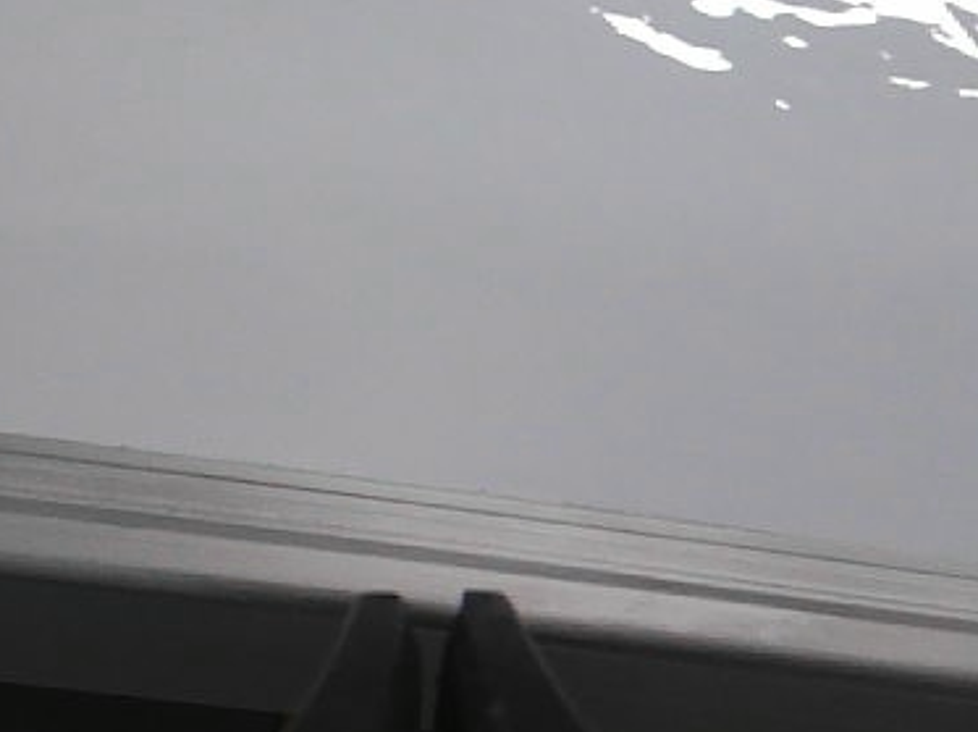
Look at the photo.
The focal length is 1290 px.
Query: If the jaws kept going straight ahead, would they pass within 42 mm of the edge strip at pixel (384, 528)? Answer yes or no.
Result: Yes.
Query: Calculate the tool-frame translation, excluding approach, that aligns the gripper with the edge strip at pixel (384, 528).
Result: Left by 0.3 in, down by 1.1 in.
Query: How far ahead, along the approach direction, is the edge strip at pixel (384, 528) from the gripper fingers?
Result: 3.0 in.
